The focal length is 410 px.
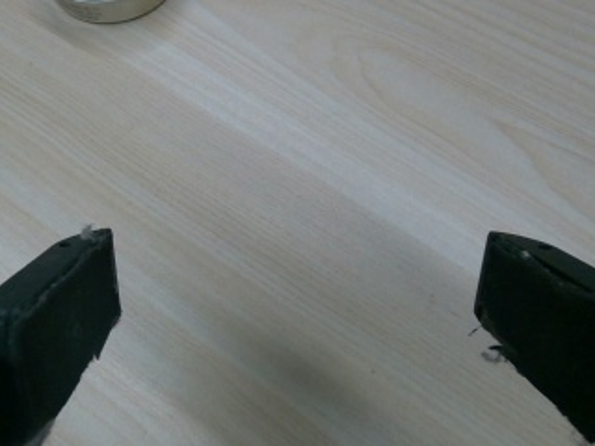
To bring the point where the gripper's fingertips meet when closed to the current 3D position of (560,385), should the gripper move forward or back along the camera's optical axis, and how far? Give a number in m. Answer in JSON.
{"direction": "back", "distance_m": 0.036}

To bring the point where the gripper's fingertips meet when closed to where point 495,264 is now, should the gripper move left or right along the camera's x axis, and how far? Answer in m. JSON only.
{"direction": "right", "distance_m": 0.044}

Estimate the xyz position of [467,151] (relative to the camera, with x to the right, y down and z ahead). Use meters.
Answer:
(0.074, -0.031, 0.184)

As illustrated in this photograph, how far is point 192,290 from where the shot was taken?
155 mm

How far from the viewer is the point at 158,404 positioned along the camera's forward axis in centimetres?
14.2

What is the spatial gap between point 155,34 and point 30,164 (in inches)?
3.37

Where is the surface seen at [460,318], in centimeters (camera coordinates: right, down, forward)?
(6.2, 3.7, 16.0)

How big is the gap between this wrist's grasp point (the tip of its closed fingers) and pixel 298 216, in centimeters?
5.6

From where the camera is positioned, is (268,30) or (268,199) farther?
(268,30)

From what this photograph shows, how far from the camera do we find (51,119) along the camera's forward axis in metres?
0.174

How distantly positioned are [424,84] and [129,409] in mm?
186

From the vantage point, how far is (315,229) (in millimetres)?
167

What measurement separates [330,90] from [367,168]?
4.2cm

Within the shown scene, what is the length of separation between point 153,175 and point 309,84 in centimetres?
8.3

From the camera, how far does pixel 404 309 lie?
160 mm

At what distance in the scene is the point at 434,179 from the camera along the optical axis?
0.178 m

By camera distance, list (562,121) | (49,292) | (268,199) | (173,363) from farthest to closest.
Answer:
(562,121)
(268,199)
(173,363)
(49,292)

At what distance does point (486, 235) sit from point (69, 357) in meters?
0.158

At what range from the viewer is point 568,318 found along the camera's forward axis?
0.074 m

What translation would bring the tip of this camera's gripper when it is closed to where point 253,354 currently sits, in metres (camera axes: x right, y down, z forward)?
(-0.015, 0.043, 0.037)

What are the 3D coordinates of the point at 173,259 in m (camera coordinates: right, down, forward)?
(-0.050, 0.015, 0.159)

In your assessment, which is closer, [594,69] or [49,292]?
[49,292]

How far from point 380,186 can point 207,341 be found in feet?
0.311

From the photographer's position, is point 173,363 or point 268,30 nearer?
point 173,363

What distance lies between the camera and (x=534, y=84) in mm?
198

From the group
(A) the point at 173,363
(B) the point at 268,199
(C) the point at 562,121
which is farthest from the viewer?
(C) the point at 562,121

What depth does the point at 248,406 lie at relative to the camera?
144 millimetres
